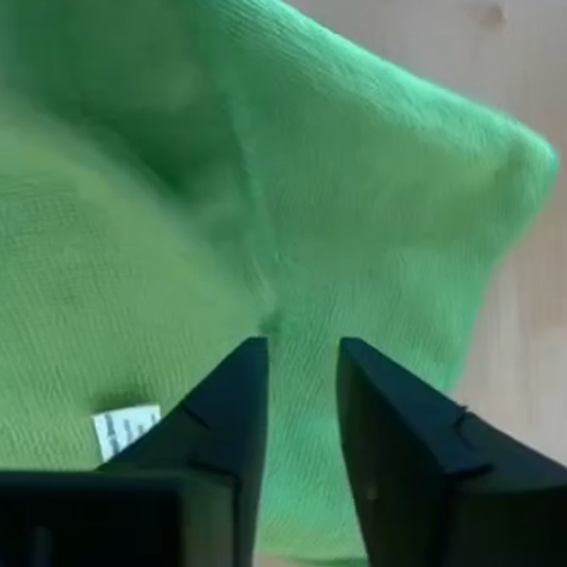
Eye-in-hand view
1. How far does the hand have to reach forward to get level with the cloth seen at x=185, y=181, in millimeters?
Roughly 87 millimeters.
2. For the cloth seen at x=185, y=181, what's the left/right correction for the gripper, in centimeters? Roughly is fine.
3 centimeters left.
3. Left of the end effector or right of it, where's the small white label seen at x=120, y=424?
Left.
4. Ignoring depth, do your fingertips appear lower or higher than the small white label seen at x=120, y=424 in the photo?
Higher.
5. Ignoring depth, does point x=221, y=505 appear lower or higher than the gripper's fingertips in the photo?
Lower.
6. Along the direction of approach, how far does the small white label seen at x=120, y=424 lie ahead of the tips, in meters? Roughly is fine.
Roughly 0.07 meters.
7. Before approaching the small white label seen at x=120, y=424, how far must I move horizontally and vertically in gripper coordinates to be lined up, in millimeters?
56 millimeters left, 65 millimeters down.
